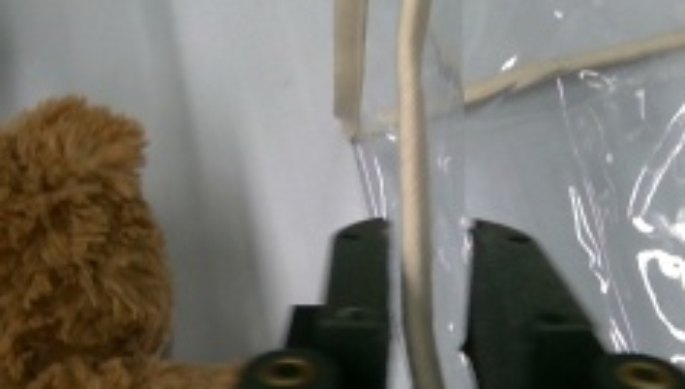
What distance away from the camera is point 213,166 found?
328mm

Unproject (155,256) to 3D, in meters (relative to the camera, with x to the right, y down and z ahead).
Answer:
(-0.069, 0.023, 0.235)

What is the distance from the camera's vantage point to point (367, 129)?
0.319 m

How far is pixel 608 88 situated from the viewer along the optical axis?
0.307m

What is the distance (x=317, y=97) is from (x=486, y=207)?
105 millimetres

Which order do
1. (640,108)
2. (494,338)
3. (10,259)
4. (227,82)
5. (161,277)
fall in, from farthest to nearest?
(227,82)
(640,108)
(161,277)
(10,259)
(494,338)

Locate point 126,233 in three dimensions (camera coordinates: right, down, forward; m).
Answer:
(-0.075, 0.014, 0.222)

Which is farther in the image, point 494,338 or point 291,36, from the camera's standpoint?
point 291,36

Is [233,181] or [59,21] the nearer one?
[233,181]

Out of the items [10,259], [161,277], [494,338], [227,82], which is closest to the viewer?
[494,338]

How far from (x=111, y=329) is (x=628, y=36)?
27.5 centimetres

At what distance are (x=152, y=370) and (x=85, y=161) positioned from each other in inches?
3.01

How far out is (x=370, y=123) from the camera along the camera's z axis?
0.320 metres

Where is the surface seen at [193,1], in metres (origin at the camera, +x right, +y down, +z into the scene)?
(-0.085, -0.109, 0.367)

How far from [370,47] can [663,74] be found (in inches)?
5.76

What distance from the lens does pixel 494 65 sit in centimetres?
32.3

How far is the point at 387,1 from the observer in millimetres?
343

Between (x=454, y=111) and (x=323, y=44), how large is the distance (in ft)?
0.268

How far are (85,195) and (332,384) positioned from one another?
17.4cm

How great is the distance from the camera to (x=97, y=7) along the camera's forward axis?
0.377m

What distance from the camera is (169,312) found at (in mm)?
245

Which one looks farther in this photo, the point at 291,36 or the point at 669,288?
the point at 291,36

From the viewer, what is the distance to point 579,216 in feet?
0.939
